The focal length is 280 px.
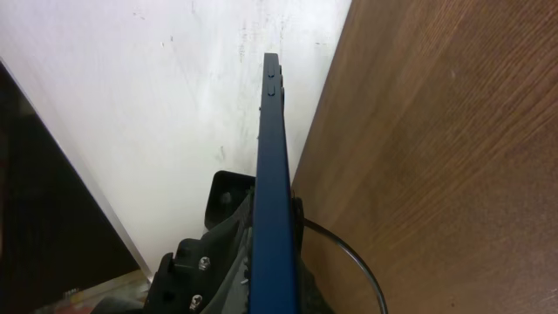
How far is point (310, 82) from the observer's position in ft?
1.481

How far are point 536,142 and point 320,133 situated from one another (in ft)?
1.039

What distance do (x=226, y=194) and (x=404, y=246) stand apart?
0.290 m

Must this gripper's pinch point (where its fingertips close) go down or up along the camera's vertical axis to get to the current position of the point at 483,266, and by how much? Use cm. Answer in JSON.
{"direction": "down", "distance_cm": 7.9}

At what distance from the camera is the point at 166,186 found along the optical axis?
1.617 ft

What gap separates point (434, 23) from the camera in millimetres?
275

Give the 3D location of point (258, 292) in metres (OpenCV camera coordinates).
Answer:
(-0.004, 0.030, 0.063)

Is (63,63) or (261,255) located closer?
(261,255)

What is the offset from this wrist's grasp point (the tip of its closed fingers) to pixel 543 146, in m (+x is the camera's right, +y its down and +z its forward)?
(0.210, -0.042, 0.125)

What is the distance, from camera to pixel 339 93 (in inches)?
17.12

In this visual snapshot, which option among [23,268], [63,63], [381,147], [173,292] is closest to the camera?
[173,292]

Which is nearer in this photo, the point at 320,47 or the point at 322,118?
the point at 320,47

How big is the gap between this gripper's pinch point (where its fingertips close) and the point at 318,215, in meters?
0.517

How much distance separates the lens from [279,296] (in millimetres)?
63

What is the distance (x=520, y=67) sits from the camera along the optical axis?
0.222m

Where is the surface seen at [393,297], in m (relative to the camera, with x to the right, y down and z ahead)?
(0.181, 0.219, 0.434)

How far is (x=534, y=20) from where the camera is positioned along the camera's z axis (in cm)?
20.8

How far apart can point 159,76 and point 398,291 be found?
44.5cm

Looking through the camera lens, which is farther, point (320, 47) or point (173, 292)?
point (320, 47)

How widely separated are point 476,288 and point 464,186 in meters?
0.115

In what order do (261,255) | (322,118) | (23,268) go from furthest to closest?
(23,268) > (322,118) > (261,255)

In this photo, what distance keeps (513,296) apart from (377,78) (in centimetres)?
26.9

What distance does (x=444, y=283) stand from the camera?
1.112 feet

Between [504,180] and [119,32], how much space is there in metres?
0.389

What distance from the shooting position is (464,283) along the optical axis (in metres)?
0.314

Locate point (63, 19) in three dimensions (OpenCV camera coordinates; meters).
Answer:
(-0.190, -0.122, 0.250)

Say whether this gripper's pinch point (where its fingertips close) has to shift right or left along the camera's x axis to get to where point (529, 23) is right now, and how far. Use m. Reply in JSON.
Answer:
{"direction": "right", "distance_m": 0.190}
